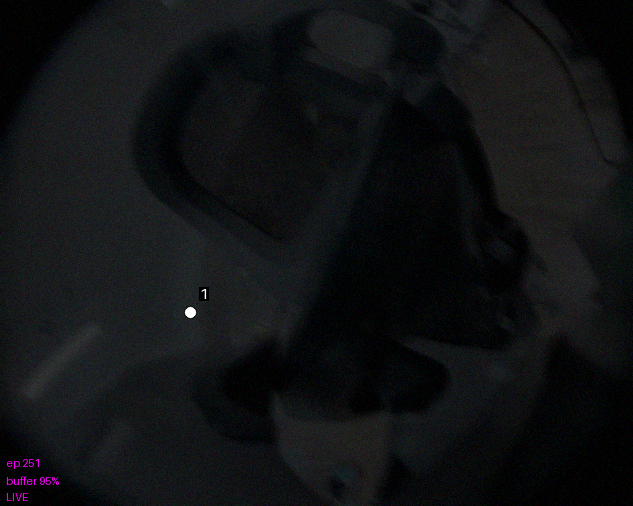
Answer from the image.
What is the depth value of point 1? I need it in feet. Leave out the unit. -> 5.6
